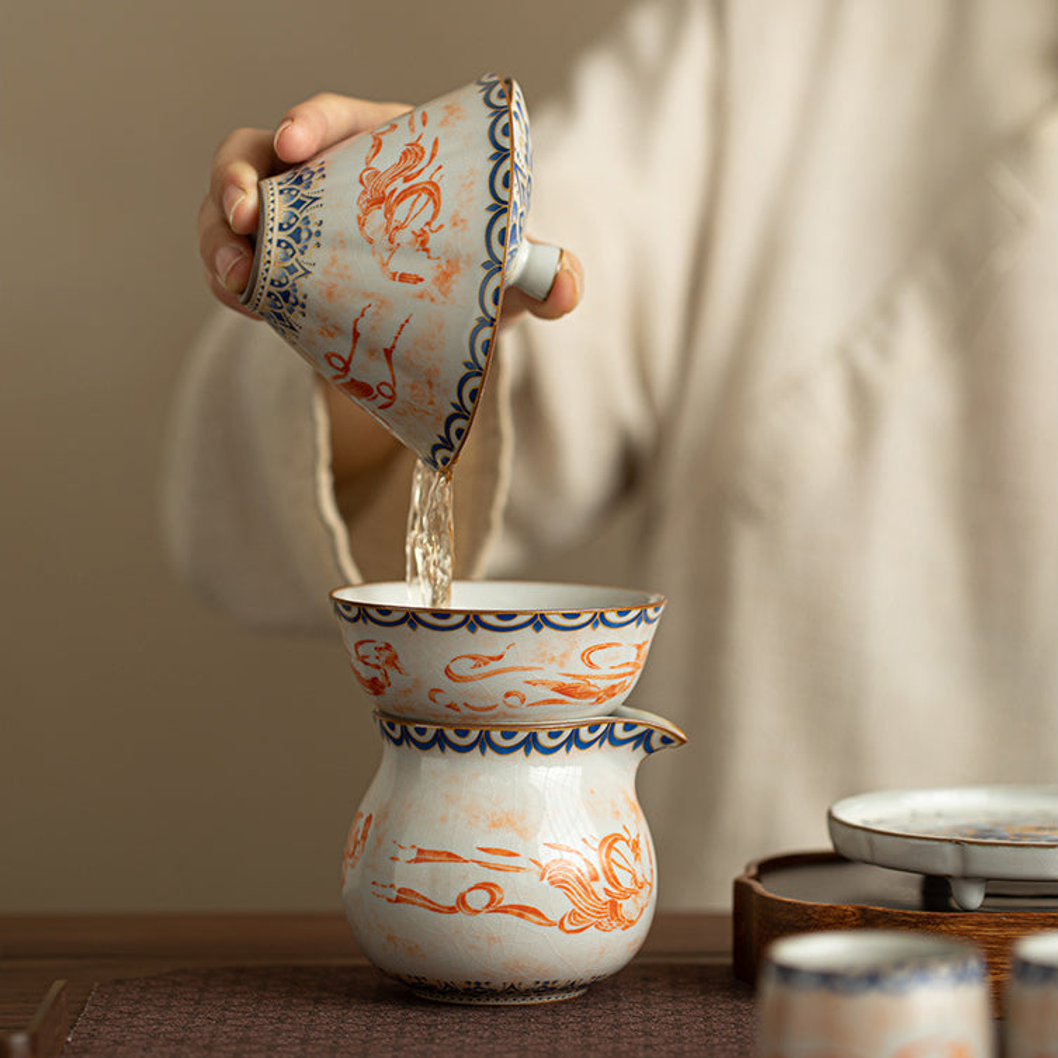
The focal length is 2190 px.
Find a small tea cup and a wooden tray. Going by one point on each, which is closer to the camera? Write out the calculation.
Small tea cup: at (874, 996), depth ~ 48.1 cm
Wooden tray: at (873, 908), depth ~ 62.3 cm
Depths: 48.1 < 62.3
Closer to the camera: small tea cup
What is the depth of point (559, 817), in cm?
61.7
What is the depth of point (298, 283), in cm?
63.2
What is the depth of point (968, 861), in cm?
61.4
